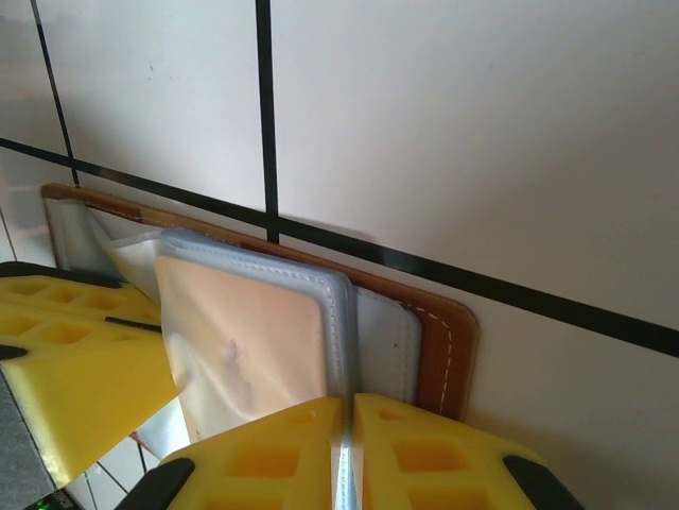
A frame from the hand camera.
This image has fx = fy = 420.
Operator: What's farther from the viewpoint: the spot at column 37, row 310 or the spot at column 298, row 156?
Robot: spot at column 37, row 310
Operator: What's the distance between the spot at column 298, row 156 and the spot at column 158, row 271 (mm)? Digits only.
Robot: 53
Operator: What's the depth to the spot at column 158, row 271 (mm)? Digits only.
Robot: 111
